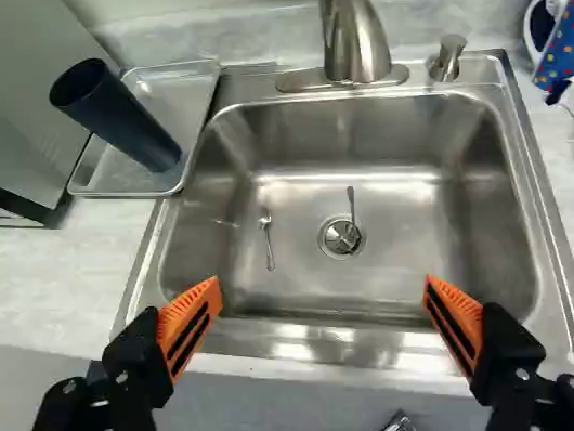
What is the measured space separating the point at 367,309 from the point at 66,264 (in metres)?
0.551

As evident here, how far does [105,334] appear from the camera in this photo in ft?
1.369

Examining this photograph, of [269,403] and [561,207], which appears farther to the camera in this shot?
[269,403]

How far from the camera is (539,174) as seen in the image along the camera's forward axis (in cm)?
33.0

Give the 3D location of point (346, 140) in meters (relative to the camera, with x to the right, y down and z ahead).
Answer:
(0.135, -0.171, 0.581)

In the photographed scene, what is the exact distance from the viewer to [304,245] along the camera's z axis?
2.005ft

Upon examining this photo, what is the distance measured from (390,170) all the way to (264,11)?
41.2cm

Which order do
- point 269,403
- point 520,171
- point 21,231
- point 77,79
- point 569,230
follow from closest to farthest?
point 569,230 < point 520,171 < point 77,79 < point 21,231 < point 269,403

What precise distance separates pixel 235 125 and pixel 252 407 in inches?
43.48

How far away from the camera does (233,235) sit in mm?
626

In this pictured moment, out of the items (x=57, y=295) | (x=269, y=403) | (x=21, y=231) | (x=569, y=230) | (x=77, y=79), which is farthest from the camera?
(x=269, y=403)

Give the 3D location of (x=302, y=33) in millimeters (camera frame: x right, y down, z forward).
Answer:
(32, -361, 520)

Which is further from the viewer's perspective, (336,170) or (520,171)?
(336,170)

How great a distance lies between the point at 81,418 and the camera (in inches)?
4.37

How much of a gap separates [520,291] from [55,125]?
2.569 feet

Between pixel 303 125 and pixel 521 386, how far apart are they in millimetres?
549

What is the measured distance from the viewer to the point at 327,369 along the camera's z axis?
320 millimetres

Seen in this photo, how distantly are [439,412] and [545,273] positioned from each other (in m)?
0.946

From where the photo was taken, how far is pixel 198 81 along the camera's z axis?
1.966ft

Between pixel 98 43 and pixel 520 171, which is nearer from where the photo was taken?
pixel 520 171

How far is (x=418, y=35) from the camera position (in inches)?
18.78

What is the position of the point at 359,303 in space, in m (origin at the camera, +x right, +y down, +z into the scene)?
(0.148, 0.182, 0.513)

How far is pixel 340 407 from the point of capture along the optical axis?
98.7 centimetres
